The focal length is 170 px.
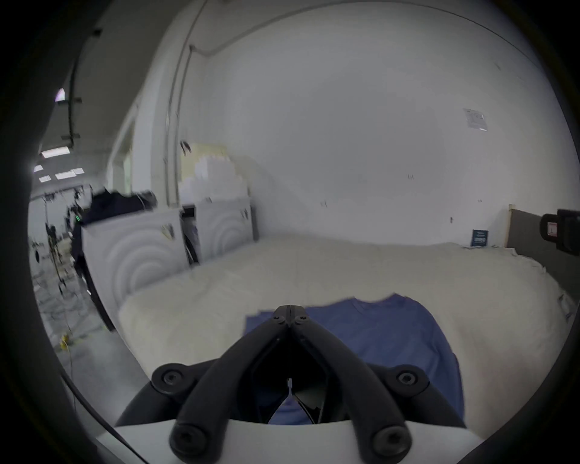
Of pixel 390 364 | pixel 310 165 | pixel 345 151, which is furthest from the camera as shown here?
pixel 310 165

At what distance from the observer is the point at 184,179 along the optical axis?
925 millimetres

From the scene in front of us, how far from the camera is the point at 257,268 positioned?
0.78 metres

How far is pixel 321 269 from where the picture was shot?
73.5cm

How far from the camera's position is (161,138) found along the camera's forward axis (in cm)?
127.1

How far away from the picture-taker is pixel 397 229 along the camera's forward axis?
1.06m

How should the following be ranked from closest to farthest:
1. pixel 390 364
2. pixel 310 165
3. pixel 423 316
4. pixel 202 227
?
pixel 390 364, pixel 423 316, pixel 202 227, pixel 310 165

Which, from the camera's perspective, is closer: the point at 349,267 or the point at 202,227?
the point at 349,267

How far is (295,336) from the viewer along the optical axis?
0.08 meters

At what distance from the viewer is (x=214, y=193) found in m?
1.09

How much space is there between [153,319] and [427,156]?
1659 mm

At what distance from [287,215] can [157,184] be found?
135.8cm

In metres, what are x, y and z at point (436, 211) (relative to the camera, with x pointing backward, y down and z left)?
(-0.902, -0.148, -1.018)

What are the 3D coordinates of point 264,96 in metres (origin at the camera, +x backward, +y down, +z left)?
(-1.252, -1.266, 0.239)

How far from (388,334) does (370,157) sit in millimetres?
1094

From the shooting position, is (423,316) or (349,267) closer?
(423,316)

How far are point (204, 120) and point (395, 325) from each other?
7.927ft

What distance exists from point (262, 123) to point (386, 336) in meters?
1.67

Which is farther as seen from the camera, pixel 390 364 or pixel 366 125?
pixel 366 125

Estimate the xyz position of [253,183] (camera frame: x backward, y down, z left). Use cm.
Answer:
(-150.5, -44.6, 33.8)

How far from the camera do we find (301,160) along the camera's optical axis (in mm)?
1264

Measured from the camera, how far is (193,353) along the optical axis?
0.30 metres

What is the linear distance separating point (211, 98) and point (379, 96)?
1.84 metres
